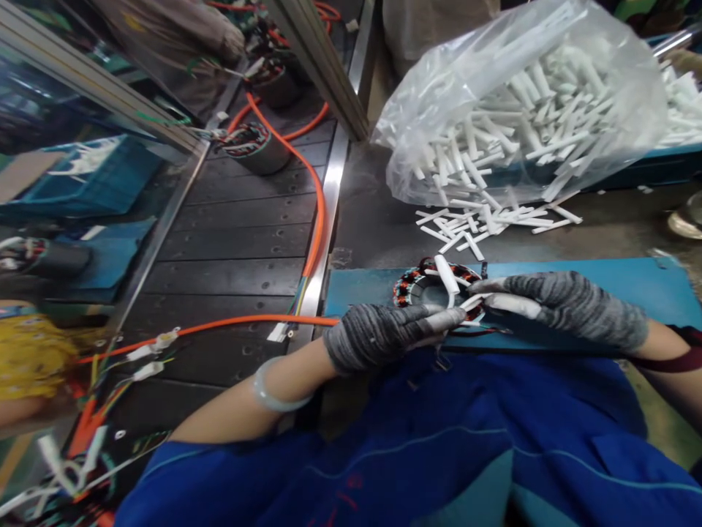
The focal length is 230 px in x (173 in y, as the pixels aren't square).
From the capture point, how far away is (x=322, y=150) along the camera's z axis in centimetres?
60.3

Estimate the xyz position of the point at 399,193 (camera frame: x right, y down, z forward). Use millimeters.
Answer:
(68, -129, 310)

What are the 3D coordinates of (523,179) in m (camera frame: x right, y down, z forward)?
(0.237, -0.156, 0.271)

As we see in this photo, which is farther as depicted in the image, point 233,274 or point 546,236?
point 233,274

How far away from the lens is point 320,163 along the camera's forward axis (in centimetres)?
58.6

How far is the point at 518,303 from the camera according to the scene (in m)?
0.175

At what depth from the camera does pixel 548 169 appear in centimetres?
25.8

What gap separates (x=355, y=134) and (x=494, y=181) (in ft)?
1.276

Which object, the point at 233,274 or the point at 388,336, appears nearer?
the point at 388,336

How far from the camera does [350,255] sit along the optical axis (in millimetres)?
436

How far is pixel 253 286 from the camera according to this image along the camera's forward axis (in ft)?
1.714

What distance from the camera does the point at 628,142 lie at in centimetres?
17.7

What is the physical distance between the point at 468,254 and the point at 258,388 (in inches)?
13.97

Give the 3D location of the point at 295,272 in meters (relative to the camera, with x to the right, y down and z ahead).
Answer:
(-0.102, 0.025, 0.490)

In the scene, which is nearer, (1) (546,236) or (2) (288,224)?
(1) (546,236)

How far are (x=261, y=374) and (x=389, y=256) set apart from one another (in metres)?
0.273

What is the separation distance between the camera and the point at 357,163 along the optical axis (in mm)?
535

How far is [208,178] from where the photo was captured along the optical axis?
760 millimetres

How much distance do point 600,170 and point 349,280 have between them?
40.7 centimetres

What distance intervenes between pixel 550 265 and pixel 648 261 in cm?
13.2

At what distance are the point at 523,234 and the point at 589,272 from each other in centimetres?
11.6
